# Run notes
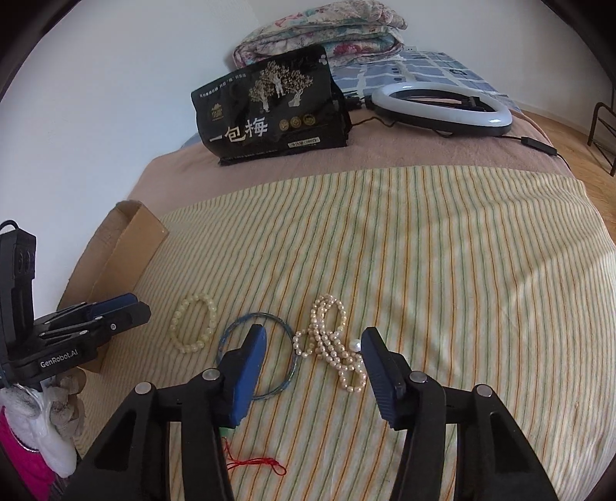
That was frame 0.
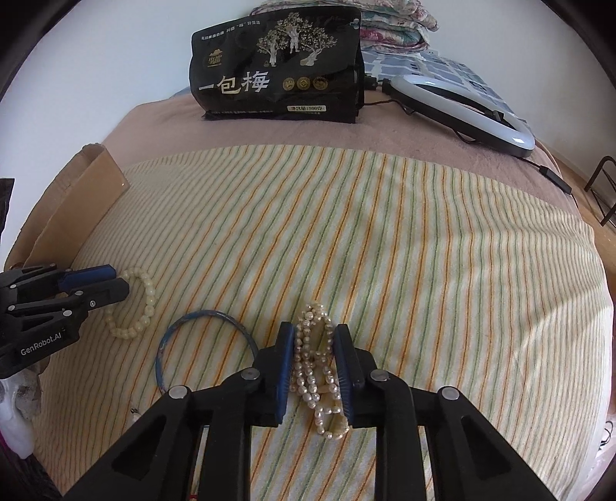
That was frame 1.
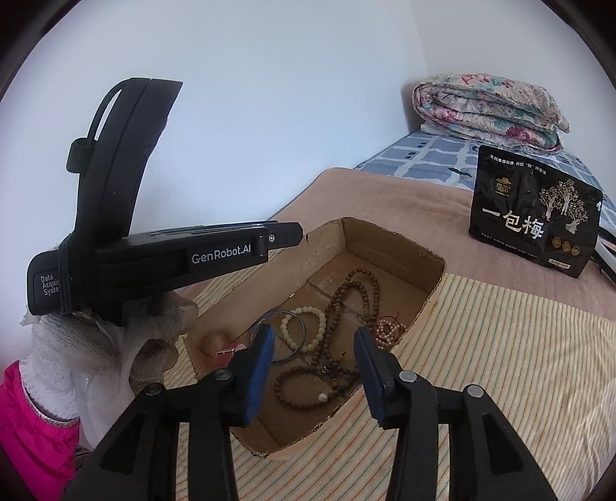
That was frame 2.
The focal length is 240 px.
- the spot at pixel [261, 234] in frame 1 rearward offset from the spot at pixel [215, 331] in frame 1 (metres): 0.030
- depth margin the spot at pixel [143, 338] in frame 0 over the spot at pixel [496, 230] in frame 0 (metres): 0.057
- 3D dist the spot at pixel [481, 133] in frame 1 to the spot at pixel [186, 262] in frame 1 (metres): 0.333
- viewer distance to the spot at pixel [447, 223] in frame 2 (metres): 0.362
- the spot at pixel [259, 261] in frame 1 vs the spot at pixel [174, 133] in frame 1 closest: spot at pixel [259, 261] in frame 1
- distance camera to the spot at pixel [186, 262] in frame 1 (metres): 0.153
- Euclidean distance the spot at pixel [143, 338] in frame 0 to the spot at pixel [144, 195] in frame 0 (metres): 0.412
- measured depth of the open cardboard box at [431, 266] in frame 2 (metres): 0.240
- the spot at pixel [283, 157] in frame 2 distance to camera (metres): 0.494
